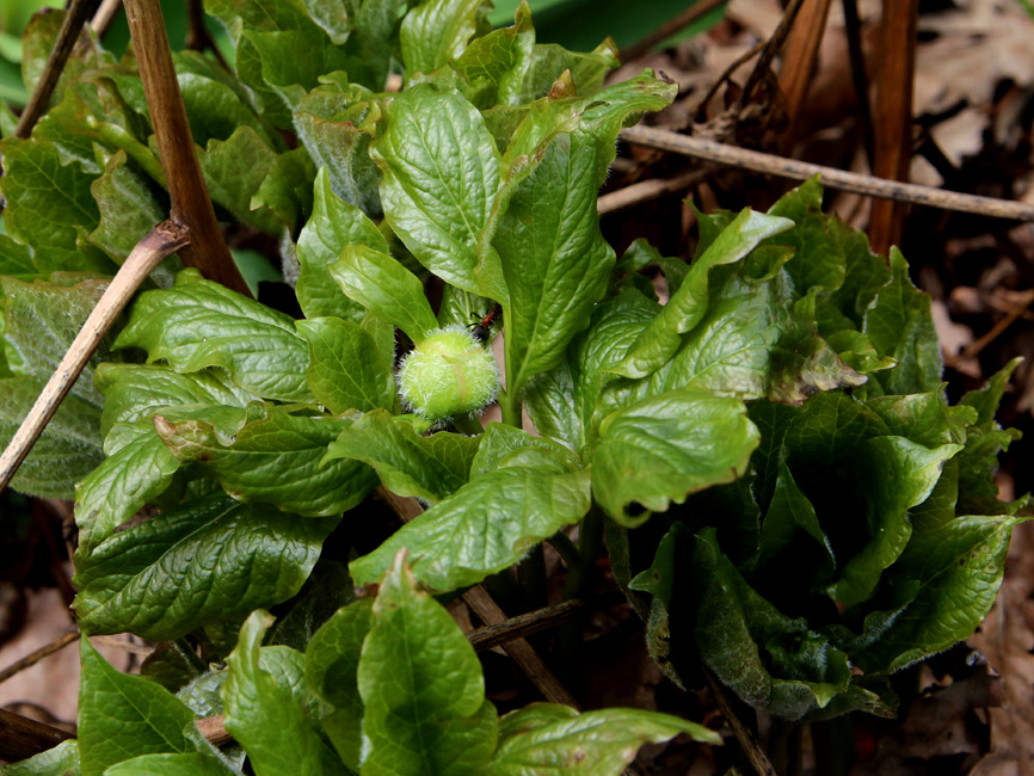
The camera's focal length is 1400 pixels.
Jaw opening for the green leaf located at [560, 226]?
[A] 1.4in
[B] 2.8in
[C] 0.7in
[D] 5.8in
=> [A]
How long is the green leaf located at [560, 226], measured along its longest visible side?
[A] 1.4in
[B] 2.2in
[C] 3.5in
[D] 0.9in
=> [C]
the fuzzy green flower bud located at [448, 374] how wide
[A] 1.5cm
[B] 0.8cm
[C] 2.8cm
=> [C]
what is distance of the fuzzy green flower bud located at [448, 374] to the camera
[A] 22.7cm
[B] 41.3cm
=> [B]
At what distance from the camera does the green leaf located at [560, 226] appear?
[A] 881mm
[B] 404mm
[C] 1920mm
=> [B]
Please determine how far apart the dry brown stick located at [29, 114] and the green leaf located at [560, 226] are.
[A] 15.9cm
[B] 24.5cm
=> [B]
